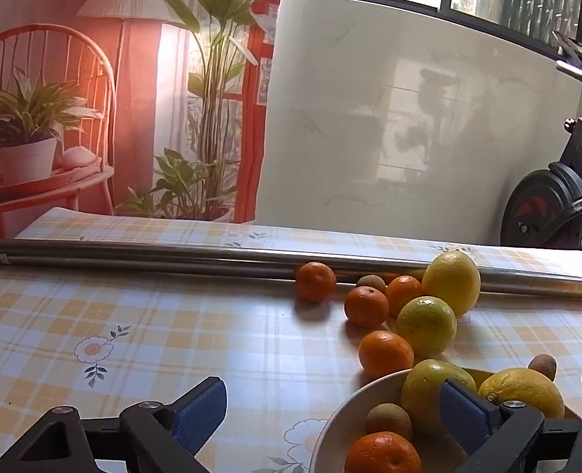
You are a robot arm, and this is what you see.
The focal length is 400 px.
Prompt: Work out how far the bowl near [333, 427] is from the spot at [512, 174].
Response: About 63 inches

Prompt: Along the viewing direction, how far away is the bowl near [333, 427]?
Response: About 7 inches

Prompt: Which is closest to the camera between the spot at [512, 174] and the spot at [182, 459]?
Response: The spot at [182, 459]

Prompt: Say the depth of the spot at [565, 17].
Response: About 53 inches

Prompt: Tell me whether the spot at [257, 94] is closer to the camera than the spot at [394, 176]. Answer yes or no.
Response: Yes

